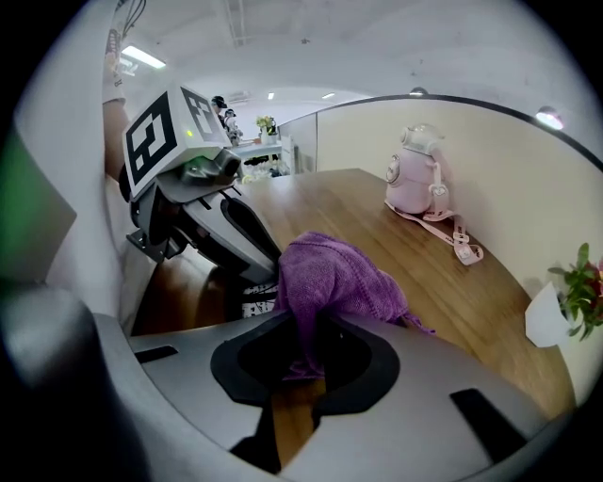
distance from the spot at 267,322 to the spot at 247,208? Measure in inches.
5.0

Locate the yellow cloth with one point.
not in view

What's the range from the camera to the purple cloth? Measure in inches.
4.0

